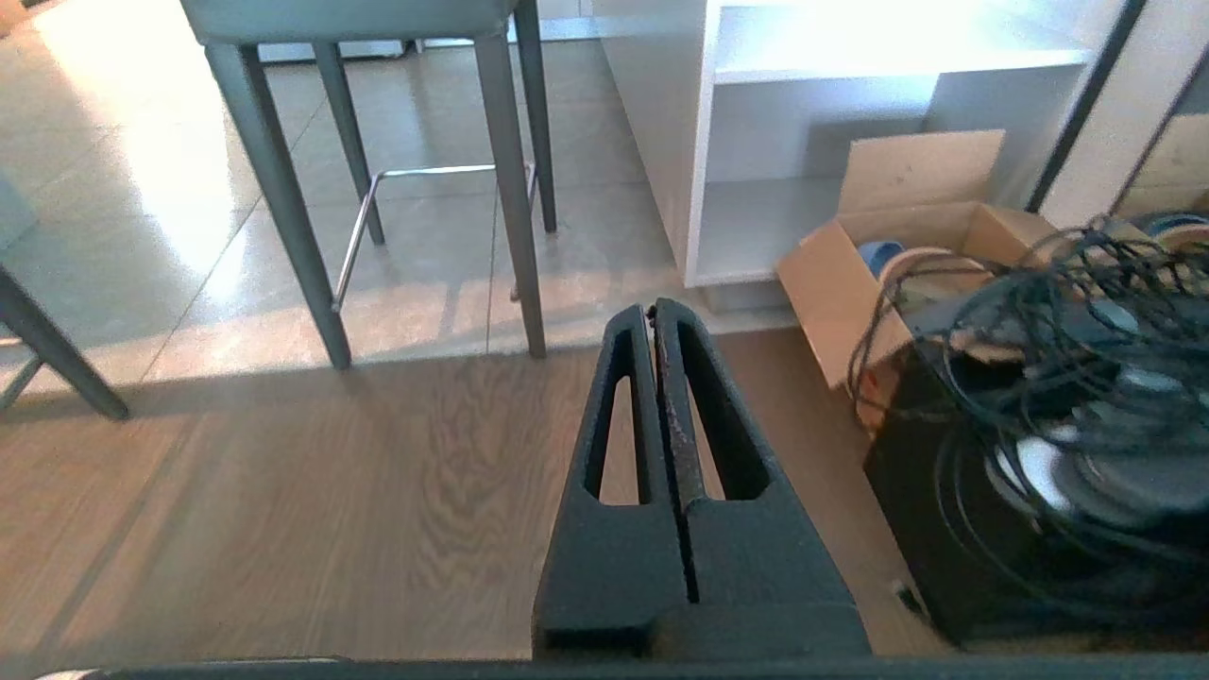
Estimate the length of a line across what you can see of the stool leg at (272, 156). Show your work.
True span ≈ 48.2 cm
Edges: (228, 44), (349, 348)
Span in the image = √((349 - 228)² + (348 - 44)²) = 327 px
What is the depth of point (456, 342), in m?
1.099
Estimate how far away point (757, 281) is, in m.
1.043
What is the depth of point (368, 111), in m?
1.908
